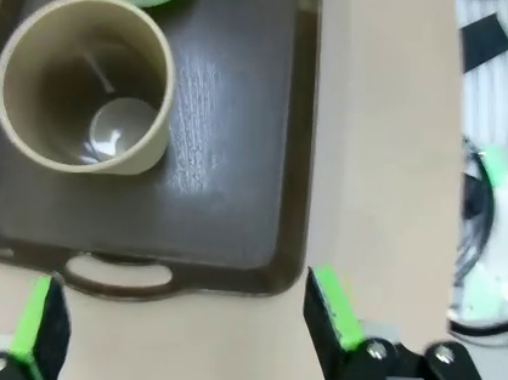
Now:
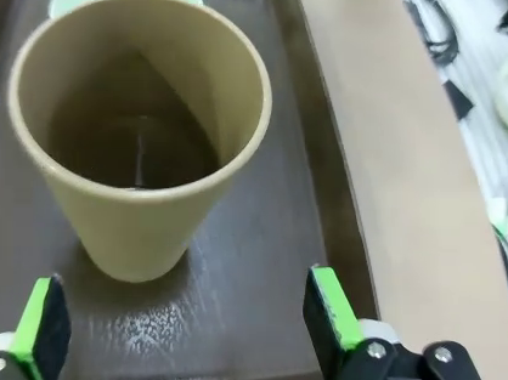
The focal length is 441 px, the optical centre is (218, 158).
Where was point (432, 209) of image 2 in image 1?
[401, 154]
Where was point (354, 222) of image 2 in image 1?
[309, 157]
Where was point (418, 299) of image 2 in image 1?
[360, 232]
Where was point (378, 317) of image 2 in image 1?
[304, 242]
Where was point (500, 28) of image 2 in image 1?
out of view
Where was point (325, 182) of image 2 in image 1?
[297, 113]
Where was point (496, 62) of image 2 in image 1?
out of view
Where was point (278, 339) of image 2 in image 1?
[225, 237]
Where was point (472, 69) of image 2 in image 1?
out of view
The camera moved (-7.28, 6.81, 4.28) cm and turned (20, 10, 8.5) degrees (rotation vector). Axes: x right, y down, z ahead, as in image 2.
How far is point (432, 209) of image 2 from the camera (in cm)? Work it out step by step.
Same point in image 1: (401, 154)
Lens distortion: too large to triangulate
Estimated depth ≈ 34.0 cm
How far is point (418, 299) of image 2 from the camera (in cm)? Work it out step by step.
Same point in image 1: (360, 232)
Lens distortion: too large to triangulate
Estimated depth ≈ 29.8 cm
